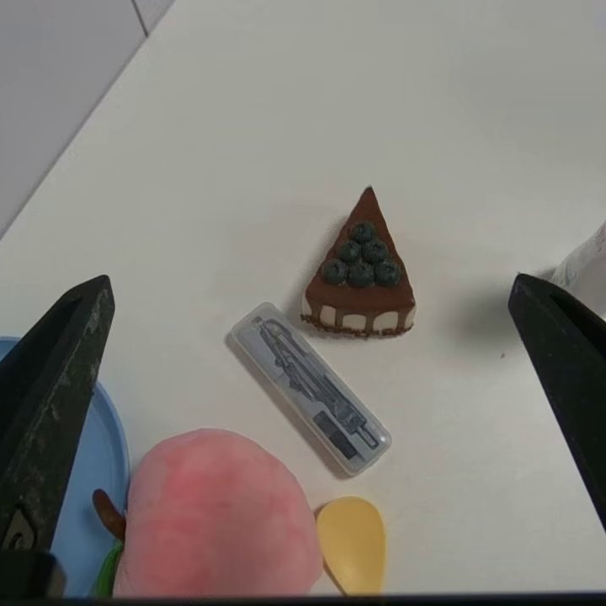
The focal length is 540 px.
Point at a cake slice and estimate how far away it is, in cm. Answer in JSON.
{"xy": [358, 301], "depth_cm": 33.4}
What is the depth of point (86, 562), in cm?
33.6
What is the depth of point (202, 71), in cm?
47.2
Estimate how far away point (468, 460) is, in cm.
33.5
